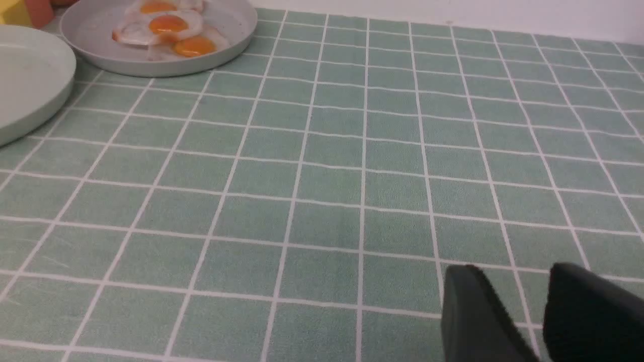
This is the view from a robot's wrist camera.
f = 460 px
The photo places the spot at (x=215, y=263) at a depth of 27 centimetres.
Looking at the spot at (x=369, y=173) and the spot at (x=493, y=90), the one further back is the spot at (x=493, y=90).
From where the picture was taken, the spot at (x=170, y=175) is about 33 centimetres away.
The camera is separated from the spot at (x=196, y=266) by 27 centimetres.
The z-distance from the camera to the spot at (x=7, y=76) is 39 centimetres.
